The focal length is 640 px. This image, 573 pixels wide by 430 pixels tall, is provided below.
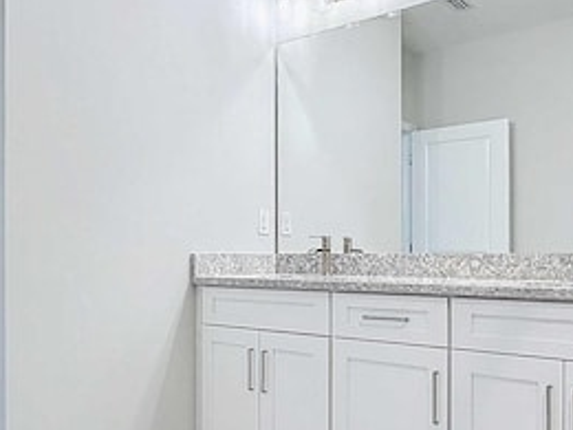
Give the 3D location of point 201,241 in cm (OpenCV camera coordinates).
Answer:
(-35, 12, 268)

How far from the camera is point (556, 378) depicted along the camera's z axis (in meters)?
1.64

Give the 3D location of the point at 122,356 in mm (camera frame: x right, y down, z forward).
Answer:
(-599, 529, 2343)

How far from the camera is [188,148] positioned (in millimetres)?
2637

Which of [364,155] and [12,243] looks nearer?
[12,243]

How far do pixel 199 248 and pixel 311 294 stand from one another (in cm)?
63

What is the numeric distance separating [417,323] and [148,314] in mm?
1061

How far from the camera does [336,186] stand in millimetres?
2820

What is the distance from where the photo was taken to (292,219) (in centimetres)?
295

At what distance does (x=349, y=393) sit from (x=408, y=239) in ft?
2.36

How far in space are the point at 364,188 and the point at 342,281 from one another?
660mm

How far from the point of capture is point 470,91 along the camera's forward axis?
7.88ft

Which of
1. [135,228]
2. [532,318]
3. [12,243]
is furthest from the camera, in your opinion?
[135,228]

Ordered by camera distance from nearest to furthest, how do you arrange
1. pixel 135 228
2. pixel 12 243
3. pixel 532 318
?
pixel 532 318 → pixel 12 243 → pixel 135 228

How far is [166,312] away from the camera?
8.28 feet

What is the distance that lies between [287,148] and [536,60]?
1184 millimetres

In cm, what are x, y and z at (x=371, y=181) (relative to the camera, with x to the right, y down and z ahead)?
(36, -13, 269)

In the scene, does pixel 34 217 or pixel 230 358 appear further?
pixel 230 358

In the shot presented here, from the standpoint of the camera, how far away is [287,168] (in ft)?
9.85

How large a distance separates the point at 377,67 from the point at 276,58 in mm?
563

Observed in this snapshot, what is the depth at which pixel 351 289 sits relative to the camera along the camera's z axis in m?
2.13

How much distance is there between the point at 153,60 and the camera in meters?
2.53
